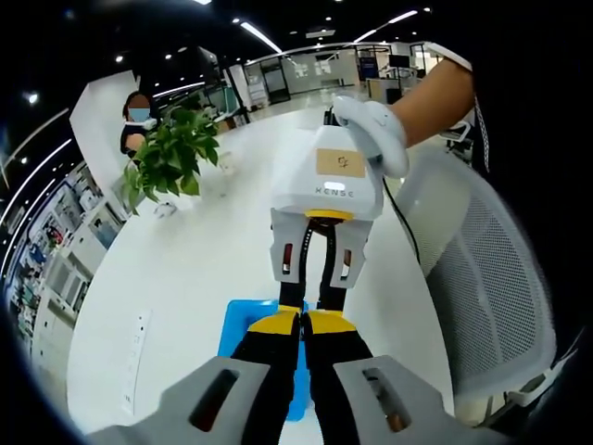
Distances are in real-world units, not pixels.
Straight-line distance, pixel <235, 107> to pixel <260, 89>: 460.2 centimeters.
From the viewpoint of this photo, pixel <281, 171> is 10.5 centimeters away.
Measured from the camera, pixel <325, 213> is 10.2 centimeters away.
